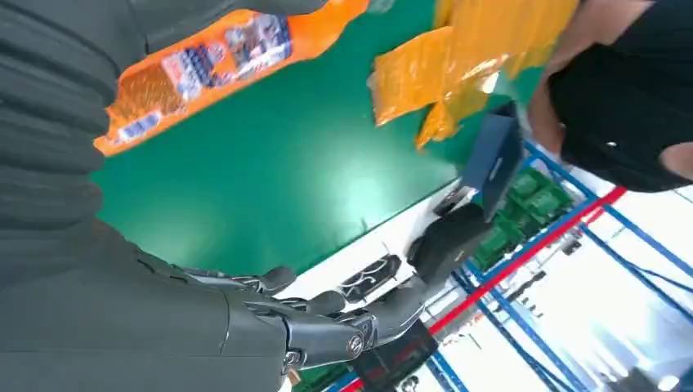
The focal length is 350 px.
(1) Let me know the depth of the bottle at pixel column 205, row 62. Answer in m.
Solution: The bottle at pixel column 205, row 62 sits about 0.266 metres away.
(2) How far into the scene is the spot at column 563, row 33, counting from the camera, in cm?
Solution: 61.7 centimetres or so.
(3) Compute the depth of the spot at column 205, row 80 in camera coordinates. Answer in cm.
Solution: Estimated at 27.5 centimetres.
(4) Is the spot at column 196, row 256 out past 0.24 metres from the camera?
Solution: Yes
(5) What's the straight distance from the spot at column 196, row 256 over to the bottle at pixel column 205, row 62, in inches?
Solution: Approximately 13.7 inches.
